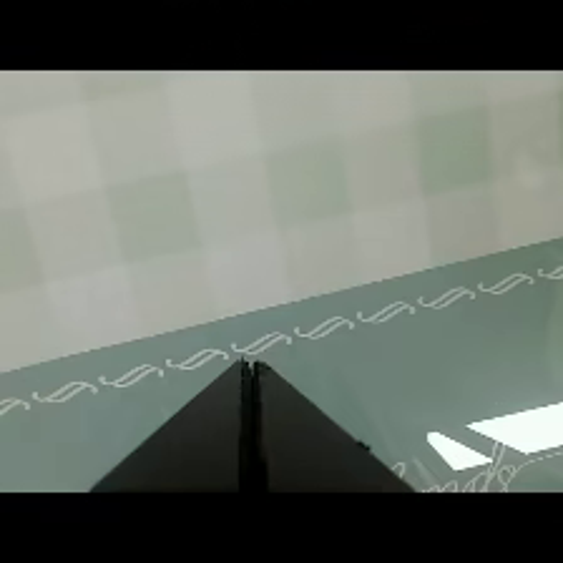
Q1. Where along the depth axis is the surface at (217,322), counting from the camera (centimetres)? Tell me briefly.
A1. The distance from the camera to the surface at (217,322) is 31.7 centimetres.

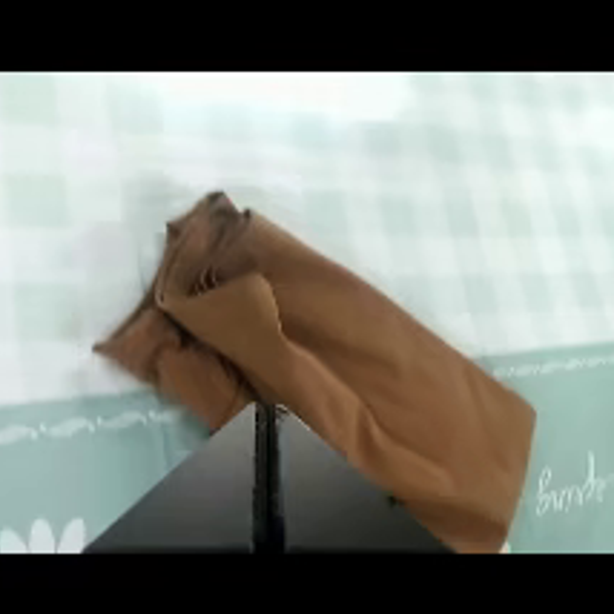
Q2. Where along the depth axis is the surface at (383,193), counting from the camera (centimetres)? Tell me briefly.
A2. The distance from the camera to the surface at (383,193) is 61.0 centimetres.

